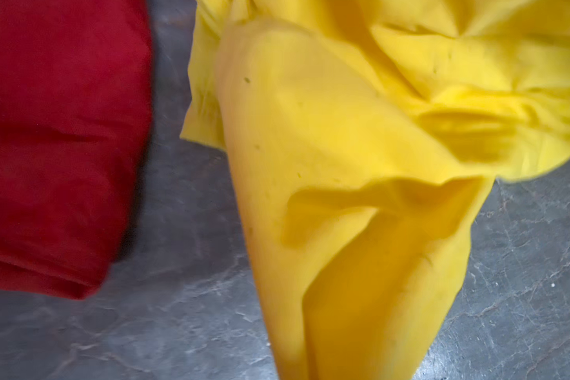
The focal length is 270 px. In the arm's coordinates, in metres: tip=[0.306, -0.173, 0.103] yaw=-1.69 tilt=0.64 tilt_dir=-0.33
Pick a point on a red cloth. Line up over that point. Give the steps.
Red cloth: pixel (48, 108)
Going straight down, the gripper lands at: (295, 298)
Error right in the picture ≈ -0.148 m
Error up in the picture ≈ 0.109 m
Picture right, in the arm's axes = (cos(yaw), sin(yaw)) = (cos(-1.69), sin(-1.69)) = (-0.119, -0.993)
Picture up, in the arm's axes = (-sin(yaw), cos(yaw)) = (0.993, -0.119)
Move = error right × picture right + error up × picture up = -0.148 × (-0.119, -0.993) + 0.109 × (0.993, -0.119) = (0.126, 0.134) m
Target = tip + move = (0.306, -0.173) + (0.126, 0.134) = (0.432, -0.039) m
Distance to move = √(0.126² + 0.134²) = 0.184 m
Already lined up (within 0.02 m)? 0.184 ≥ 0.02, so no
